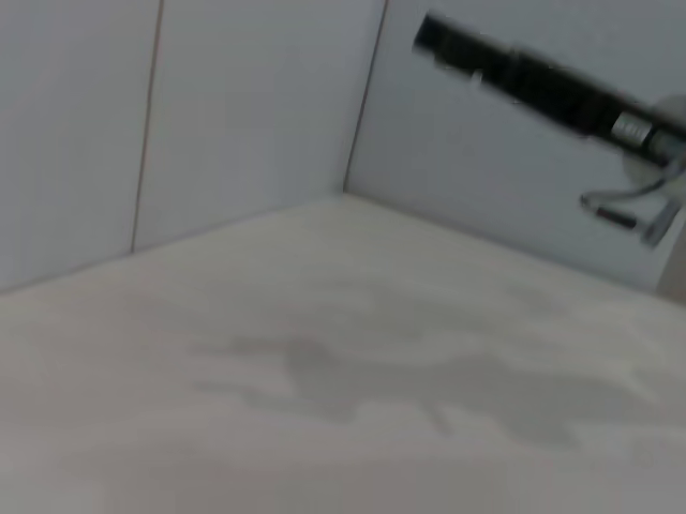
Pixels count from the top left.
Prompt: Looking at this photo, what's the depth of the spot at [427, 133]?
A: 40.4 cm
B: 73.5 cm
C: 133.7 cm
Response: B: 73.5 cm

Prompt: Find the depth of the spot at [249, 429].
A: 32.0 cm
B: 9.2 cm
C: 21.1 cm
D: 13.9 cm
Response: A: 32.0 cm

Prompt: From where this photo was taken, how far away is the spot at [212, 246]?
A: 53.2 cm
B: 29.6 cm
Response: A: 53.2 cm

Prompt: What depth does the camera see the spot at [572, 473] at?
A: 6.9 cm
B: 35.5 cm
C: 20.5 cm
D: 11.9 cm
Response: B: 35.5 cm

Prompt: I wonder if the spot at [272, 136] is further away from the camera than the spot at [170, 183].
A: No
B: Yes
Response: B: Yes

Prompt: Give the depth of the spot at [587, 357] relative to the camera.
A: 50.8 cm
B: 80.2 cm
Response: A: 50.8 cm

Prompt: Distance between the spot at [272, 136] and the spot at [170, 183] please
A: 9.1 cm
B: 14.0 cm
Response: B: 14.0 cm

